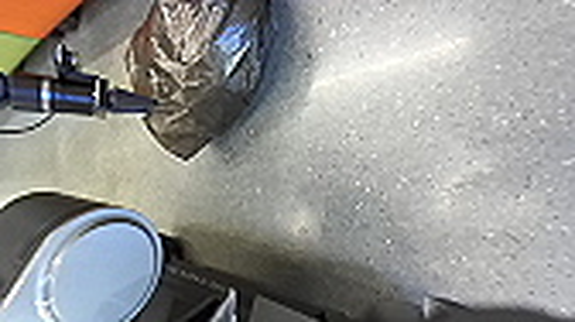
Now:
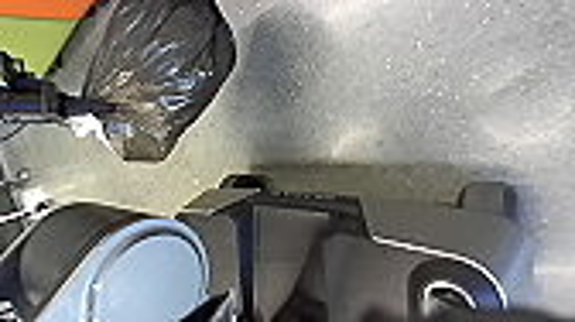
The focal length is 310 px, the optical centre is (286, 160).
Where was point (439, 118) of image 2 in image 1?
[364, 215]
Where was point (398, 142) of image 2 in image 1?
[322, 233]
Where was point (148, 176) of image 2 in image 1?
hidden
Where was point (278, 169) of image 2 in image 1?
[201, 235]
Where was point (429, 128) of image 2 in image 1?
[354, 225]
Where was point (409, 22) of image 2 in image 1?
[345, 109]
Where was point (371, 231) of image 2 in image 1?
out of view
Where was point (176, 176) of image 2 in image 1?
hidden
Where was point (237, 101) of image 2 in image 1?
hidden
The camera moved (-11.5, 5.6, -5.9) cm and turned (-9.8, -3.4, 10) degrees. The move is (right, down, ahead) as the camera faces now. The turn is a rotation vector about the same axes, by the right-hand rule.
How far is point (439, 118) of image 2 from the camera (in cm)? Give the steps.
Same point in image 1: (364, 215)
Lens distortion: small
Without the rotation = (364, 215) rotated by (9.8, 3.4, -10) degrees = (387, 146)
Shift in x = 387 - 439 = -52 px
Pixels from centre = 387 - 286 = 101 px
Depth = (focal length * move right - pixels from centre * move ahead) / shift = (310 * (-11.5) - 101 * (-5.9)) / (-52) = (-3565 - (-595.9)) / (-52) = -2969.1 / (-52) = 57.1 cm
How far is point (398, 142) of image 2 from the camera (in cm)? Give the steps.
Same point in image 1: (322, 233)
Lens distortion: small
Without the rotation = (322, 233) rotated by (9.8, 3.4, -10) degrees = (347, 171)
Shift in x = 347 - 398 = -51 px
Pixels from centre = 347 - 286 = 61 px
Depth = (focal length * move right - pixels from centre * move ahead) / shift = (310 * (-11.5) - 61 * (-5.9)) / (-51) = (-3565 - (-359.9)) / (-51) = -3205.1 / (-51) = 62.8 cm
